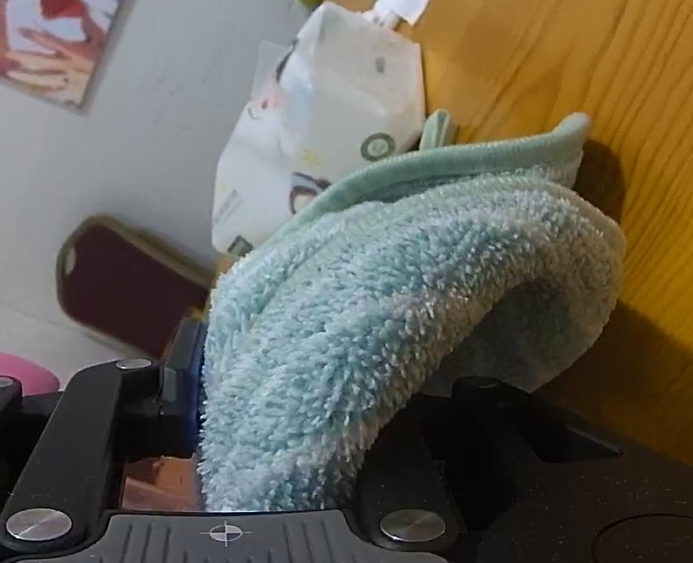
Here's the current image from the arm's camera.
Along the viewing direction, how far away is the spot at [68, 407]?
Roughly 7.4 cm.
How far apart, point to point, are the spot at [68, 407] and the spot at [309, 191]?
Approximately 28.2 cm.
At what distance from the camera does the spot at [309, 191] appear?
34.8 cm, roughly.
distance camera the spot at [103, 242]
About 163.8 cm.
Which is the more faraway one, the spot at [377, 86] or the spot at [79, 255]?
The spot at [79, 255] is farther.
